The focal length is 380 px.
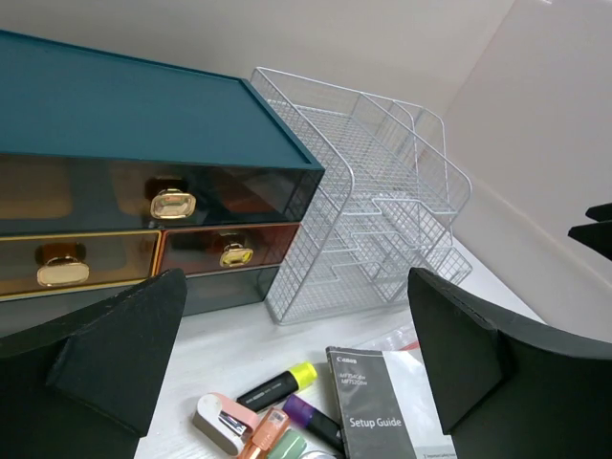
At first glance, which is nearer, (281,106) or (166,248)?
(166,248)

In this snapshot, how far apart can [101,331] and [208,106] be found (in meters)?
0.38

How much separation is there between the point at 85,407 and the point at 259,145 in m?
0.34

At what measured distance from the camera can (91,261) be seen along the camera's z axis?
344mm

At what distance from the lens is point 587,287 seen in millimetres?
735

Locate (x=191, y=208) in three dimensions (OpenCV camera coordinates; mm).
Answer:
(-106, -24, 339)

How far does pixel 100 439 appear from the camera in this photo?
0.298 feet

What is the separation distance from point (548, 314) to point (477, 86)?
0.54 m

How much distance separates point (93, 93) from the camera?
35.4 centimetres

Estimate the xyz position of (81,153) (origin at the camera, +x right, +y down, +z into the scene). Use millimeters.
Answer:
(-170, -61, 278)

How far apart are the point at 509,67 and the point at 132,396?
0.96 metres

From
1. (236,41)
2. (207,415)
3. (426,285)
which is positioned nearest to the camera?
(426,285)

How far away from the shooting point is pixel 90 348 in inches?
3.39

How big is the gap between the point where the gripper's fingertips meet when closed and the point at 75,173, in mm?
225

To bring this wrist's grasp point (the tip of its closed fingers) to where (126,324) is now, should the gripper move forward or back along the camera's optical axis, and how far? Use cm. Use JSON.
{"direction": "back", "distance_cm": 4.6}

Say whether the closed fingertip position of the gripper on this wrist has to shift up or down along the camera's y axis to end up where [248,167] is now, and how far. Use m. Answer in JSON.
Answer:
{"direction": "up", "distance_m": 0.080}

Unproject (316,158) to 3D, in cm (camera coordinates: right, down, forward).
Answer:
(0.8, -8.6, 42.0)

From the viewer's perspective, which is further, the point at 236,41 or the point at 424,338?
the point at 236,41

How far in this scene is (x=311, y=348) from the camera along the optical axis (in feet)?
1.69

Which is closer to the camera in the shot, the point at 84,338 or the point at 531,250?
the point at 84,338

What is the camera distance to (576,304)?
753 mm

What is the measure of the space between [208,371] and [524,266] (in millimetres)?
717

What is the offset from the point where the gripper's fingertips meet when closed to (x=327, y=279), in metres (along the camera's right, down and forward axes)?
(0.038, 0.059, 0.485)

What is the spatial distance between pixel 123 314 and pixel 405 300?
62.1 centimetres

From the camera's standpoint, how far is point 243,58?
576 millimetres

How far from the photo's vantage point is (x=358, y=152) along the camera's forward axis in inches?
28.97

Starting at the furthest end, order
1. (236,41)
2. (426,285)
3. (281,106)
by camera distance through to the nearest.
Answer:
(236,41) > (281,106) > (426,285)
